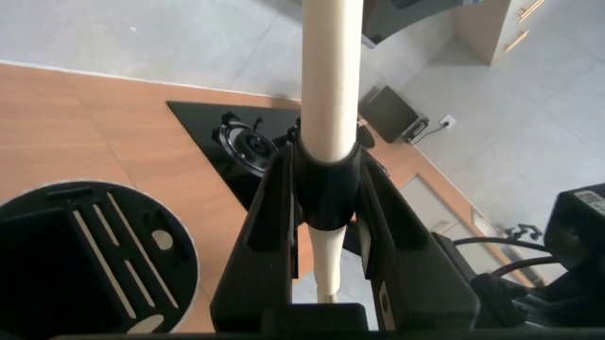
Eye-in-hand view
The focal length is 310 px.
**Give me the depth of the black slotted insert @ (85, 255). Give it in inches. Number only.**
8.0

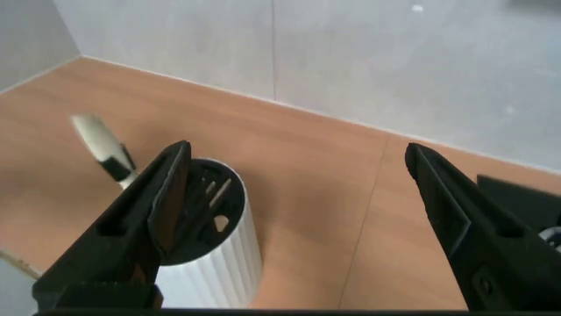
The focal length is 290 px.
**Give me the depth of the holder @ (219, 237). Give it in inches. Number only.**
12.1

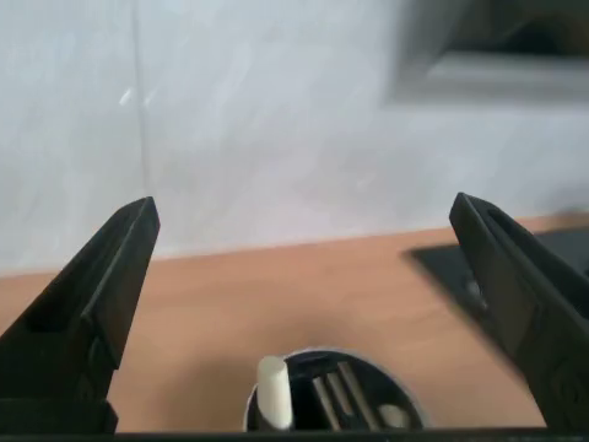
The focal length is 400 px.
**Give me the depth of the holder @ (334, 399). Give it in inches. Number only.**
13.6

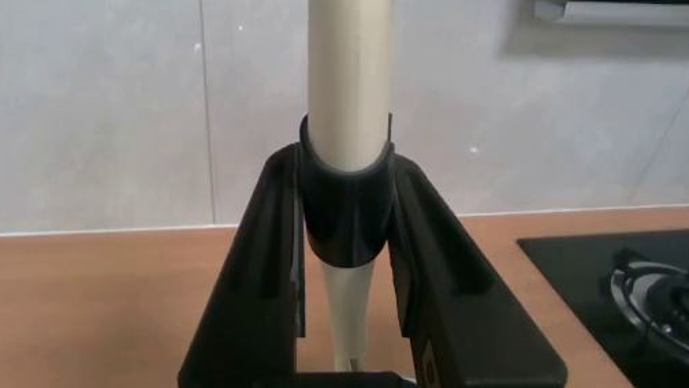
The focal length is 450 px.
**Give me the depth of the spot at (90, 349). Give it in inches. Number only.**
19.2

